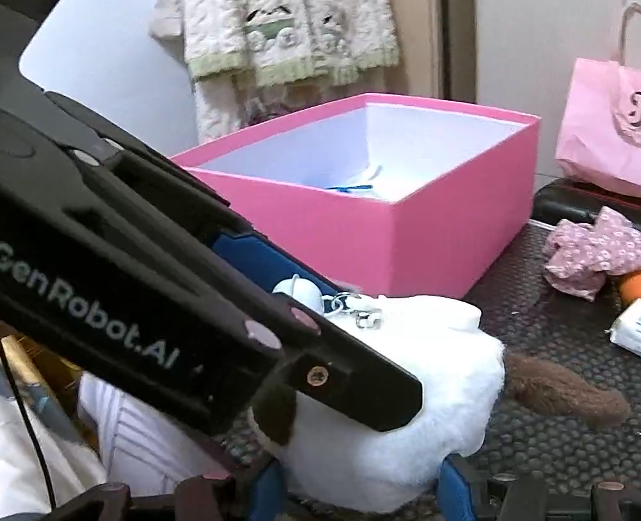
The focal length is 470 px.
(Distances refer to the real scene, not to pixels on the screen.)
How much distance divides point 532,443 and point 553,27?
1.032 metres

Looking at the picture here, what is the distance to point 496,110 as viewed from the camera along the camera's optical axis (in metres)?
0.445

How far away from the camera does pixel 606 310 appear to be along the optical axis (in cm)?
32.0

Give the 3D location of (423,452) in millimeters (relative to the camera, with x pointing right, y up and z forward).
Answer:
(29, -54, 125)

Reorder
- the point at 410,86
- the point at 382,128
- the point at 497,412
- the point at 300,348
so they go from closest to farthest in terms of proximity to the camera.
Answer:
the point at 300,348 < the point at 497,412 < the point at 382,128 < the point at 410,86

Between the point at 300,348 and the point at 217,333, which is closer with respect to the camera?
the point at 217,333

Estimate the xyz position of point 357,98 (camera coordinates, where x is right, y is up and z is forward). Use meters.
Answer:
(0.039, 0.185, 0.521)

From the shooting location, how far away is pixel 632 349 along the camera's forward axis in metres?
0.271

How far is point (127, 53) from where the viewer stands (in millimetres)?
1423

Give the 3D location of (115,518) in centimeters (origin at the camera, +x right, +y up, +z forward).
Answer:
(-3.8, -4.4, 7.0)

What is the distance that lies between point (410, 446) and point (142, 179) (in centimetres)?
11.8

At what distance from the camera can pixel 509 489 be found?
85 mm

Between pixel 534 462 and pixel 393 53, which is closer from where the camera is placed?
pixel 534 462

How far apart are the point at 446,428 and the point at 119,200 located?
0.105 metres

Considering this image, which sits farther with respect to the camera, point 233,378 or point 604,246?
point 604,246

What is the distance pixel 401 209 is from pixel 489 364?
0.364 feet

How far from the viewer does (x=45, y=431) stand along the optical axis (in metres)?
0.718

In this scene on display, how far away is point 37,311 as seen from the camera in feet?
0.214

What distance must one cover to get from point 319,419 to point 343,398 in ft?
0.071

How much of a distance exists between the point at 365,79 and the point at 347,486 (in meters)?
1.319

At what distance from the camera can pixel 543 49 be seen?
0.951 meters

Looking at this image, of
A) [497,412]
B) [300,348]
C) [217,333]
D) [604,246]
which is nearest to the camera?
[217,333]

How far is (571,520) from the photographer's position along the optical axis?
7.4 centimetres
